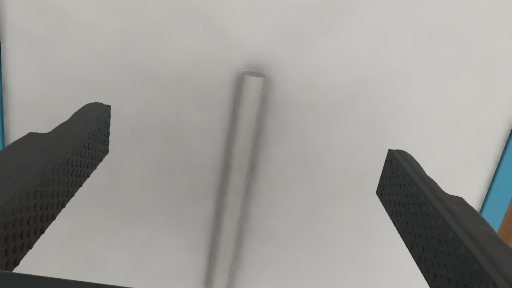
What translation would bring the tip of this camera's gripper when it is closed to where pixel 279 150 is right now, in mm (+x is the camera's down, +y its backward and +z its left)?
(1, -103, -20)

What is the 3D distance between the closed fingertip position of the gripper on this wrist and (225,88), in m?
0.097

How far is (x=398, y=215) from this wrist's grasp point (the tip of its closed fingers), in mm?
72

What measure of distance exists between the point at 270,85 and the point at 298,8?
0.052 meters

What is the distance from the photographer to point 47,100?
11.68 inches

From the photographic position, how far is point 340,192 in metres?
0.324

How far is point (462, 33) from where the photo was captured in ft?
0.932

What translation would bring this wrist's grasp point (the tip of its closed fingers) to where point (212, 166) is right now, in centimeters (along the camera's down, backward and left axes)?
(1.3, -10.7, 2.8)

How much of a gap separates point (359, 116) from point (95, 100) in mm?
179

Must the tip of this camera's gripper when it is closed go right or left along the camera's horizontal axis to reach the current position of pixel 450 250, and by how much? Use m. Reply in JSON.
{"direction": "right", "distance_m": 0.065}

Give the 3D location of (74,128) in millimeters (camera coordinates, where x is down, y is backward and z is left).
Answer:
(-6, -166, 68)

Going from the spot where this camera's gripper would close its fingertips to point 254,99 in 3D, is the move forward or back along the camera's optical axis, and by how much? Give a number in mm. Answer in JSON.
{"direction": "forward", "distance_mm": 74}

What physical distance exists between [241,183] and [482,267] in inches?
7.65

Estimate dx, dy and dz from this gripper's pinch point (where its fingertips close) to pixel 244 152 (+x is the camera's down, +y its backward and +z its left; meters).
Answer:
(0.003, -0.087, 0.004)

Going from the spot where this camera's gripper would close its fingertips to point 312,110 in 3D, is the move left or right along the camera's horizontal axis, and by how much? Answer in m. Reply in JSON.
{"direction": "right", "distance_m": 0.042}

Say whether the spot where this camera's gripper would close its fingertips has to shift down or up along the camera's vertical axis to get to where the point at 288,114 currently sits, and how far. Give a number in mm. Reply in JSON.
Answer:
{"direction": "up", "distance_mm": 23}

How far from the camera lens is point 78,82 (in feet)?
0.960

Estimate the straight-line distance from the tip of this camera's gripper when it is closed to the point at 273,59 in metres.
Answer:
0.100

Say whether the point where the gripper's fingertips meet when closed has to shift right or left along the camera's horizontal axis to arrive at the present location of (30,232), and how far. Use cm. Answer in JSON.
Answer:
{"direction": "left", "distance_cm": 6.3}

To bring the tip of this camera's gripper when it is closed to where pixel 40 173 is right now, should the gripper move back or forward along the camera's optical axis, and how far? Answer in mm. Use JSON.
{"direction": "back", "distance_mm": 75}
